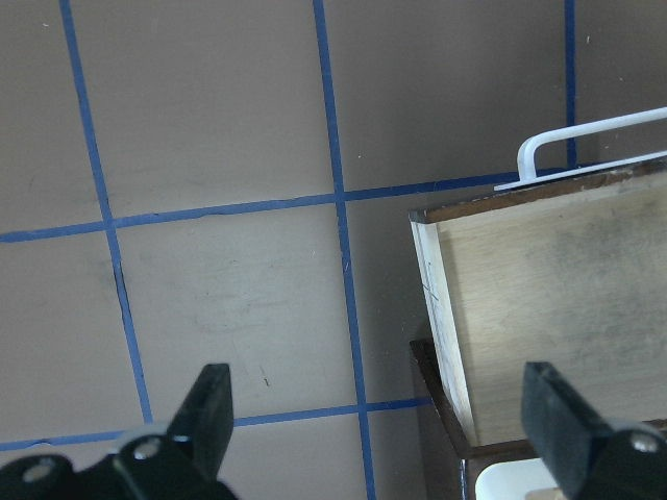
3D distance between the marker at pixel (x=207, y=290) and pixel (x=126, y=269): marker not found
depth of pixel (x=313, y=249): 508 millimeters
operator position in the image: not in frame
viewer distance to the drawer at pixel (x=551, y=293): 395 millimeters
